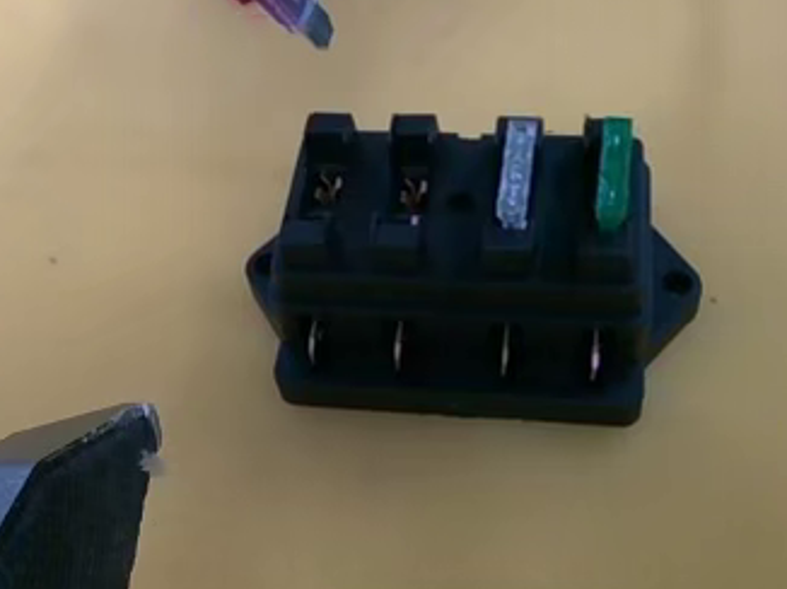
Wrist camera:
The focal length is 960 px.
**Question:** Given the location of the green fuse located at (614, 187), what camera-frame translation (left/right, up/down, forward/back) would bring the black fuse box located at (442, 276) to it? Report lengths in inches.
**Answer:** right: 1.0 inches, up: 0.5 inches, back: 0.2 inches

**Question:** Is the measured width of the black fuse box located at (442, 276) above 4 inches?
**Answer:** no

